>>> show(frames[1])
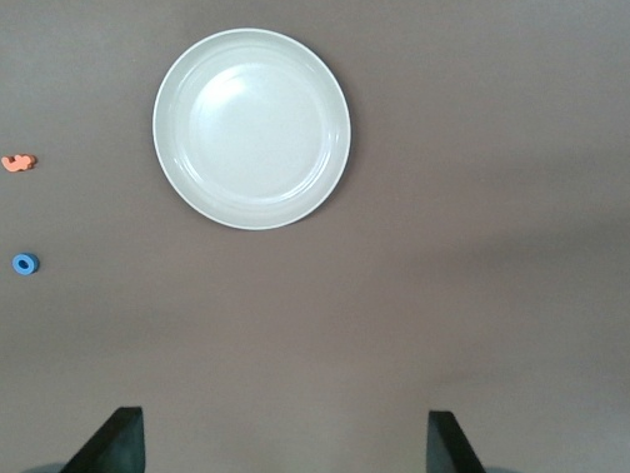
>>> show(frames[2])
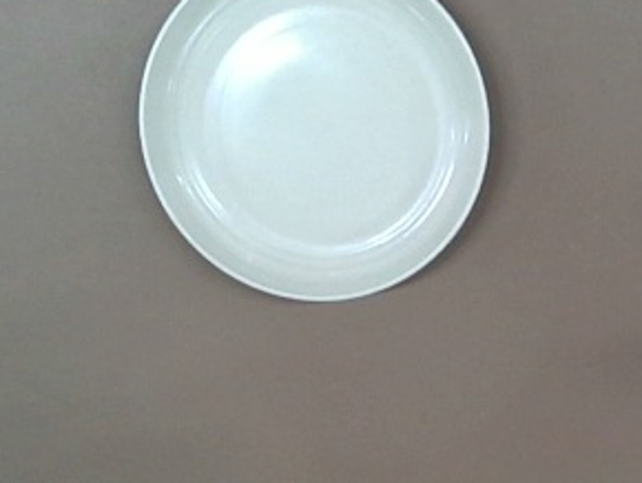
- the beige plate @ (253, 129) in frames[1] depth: 505 mm
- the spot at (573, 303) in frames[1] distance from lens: 557 mm
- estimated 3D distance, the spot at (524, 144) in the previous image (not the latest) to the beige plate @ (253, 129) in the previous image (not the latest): 285 mm
